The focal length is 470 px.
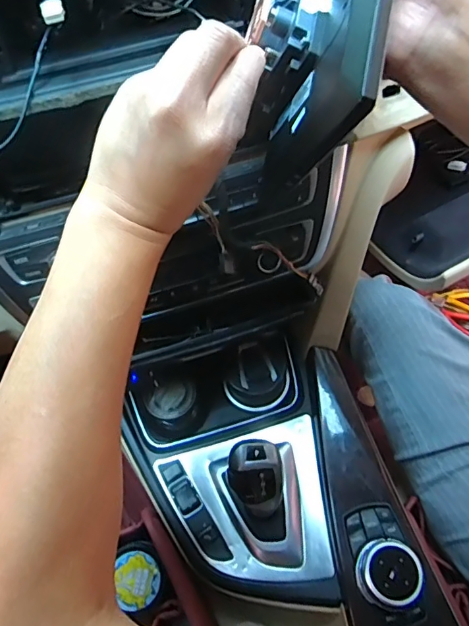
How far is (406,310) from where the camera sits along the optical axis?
1.774 ft

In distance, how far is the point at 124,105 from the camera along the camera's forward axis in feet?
0.89

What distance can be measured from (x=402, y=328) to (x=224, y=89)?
1.206 feet

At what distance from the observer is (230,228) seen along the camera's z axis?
16.27 inches

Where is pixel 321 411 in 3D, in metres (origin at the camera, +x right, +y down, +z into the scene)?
(0.101, 0.114, 0.544)

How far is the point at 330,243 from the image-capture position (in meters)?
0.47

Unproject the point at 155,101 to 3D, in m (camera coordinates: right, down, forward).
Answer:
(-0.043, -0.115, 0.256)

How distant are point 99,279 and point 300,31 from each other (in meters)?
0.18

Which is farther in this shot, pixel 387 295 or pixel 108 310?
pixel 387 295

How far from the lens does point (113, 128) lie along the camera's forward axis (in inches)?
10.81

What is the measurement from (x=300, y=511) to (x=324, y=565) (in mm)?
59

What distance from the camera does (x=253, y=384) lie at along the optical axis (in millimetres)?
549

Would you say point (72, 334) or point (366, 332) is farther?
point (366, 332)

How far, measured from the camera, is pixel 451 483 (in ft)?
1.62

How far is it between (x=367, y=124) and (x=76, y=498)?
0.37 metres

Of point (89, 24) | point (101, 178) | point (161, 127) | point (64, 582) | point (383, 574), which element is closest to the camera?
point (64, 582)

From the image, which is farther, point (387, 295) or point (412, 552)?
point (387, 295)

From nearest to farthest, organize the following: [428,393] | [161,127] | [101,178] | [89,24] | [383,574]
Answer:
[161,127] < [101,178] < [89,24] < [383,574] < [428,393]

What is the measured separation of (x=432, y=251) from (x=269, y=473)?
12.99 inches

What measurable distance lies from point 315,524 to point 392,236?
0.36m

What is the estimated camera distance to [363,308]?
55.9 centimetres

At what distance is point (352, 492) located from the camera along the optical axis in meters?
0.50

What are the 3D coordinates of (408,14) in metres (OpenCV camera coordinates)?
(0.094, -0.162, 0.256)
